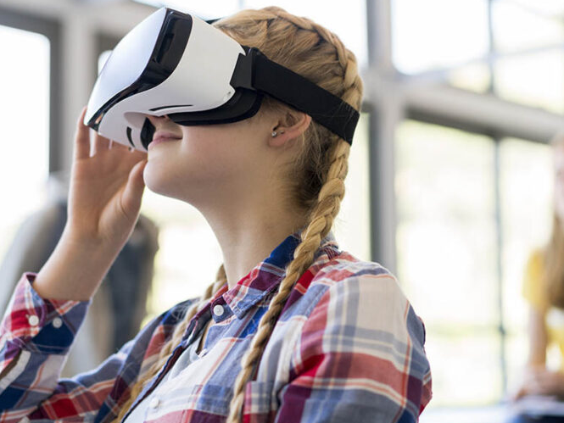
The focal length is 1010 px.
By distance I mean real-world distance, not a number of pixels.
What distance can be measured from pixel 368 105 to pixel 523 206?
186 centimetres

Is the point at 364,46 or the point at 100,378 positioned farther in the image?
the point at 364,46

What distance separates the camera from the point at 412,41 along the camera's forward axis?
257 inches

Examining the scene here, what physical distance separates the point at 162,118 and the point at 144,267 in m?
1.79

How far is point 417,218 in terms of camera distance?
6.37 meters

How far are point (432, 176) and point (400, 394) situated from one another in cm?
557

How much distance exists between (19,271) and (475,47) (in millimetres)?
4851

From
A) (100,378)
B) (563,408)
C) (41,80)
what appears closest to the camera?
(100,378)

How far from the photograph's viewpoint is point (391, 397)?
982mm

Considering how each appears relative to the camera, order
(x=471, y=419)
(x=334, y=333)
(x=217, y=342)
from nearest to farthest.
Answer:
(x=334, y=333)
(x=217, y=342)
(x=471, y=419)

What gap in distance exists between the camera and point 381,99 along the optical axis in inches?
236

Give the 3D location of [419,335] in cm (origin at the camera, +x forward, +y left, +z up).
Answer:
(109, -15, -13)

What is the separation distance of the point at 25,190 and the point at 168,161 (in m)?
3.14

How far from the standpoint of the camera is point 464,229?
263 inches

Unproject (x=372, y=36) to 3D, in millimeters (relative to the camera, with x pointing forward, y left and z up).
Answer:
(6158, -550, 1060)

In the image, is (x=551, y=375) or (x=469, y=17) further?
(x=469, y=17)

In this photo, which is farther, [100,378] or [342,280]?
[100,378]

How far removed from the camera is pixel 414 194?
20.9 feet

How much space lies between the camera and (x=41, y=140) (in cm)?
429

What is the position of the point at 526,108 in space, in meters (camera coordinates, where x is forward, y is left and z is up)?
(7.14, -1.70, 0.72)

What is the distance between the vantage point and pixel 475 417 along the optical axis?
610cm

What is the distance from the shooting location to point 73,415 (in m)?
1.43

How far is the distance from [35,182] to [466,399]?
11.2 feet
